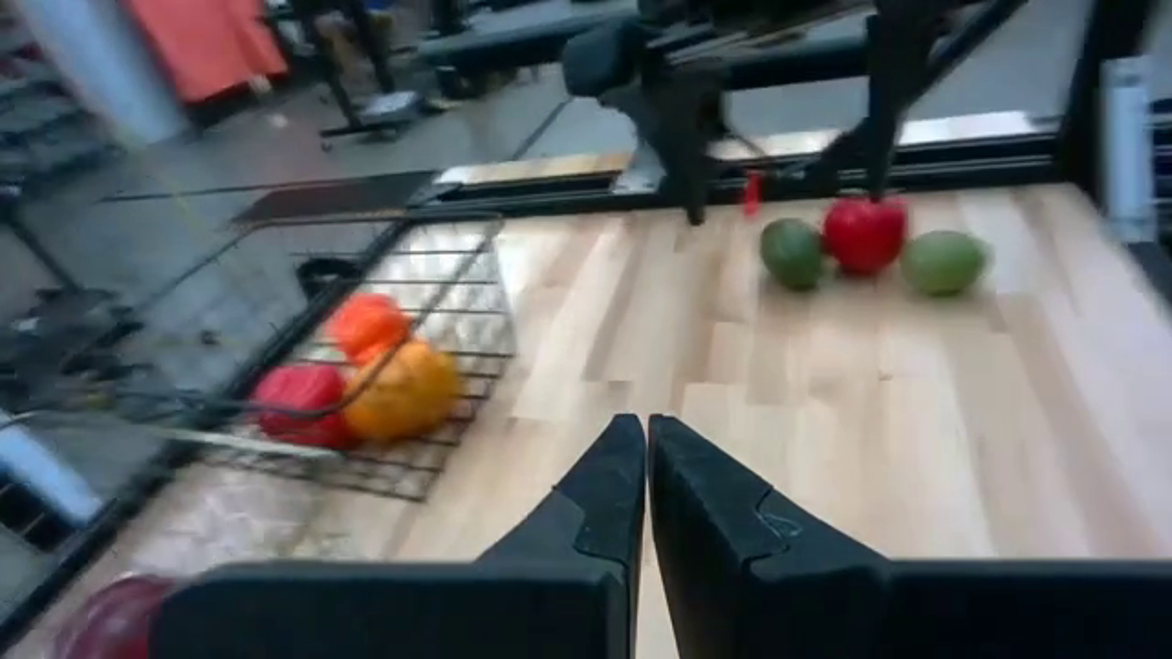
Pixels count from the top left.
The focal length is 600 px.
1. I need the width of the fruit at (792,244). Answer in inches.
Around 1.9 inches
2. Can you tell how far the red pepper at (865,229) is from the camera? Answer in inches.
Around 18.5 inches
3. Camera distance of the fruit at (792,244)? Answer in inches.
Around 19.2 inches
